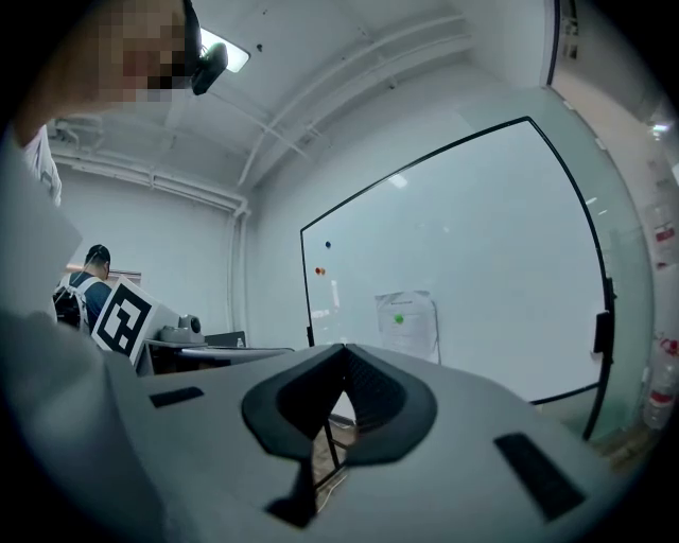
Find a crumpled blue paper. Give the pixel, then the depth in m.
The camera can't see the crumpled blue paper from here.

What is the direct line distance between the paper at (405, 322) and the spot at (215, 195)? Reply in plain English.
The paper at (405, 322) and the spot at (215, 195) sit about 2.48 metres from each other.

